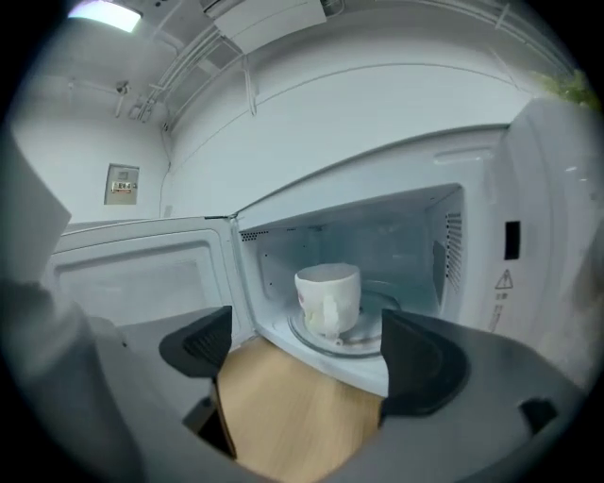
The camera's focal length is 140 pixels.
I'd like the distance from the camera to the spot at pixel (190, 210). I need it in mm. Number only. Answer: 1264
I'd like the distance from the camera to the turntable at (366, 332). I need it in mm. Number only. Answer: 182
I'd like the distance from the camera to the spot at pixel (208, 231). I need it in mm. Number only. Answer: 204
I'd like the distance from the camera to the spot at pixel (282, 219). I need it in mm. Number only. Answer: 155
